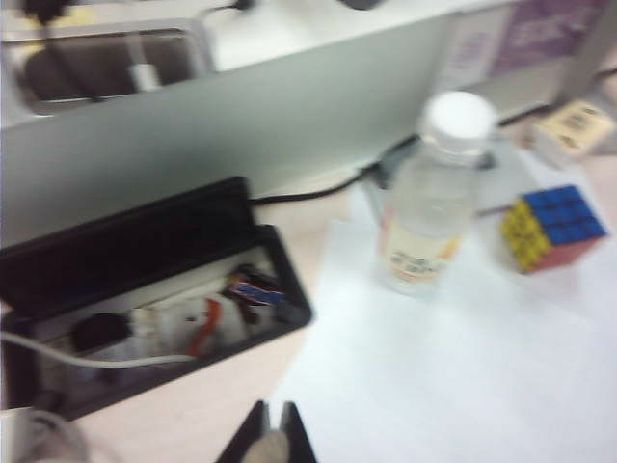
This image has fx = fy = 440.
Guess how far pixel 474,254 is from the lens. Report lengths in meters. Close to 0.435 m.
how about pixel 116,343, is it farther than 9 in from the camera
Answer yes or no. Yes
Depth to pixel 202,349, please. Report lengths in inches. Approximately 15.1 in.
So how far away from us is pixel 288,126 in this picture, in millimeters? 400 mm, roughly.
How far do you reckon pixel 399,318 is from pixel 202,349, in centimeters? Straight line: 17.8 cm.
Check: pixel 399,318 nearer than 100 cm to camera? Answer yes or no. Yes
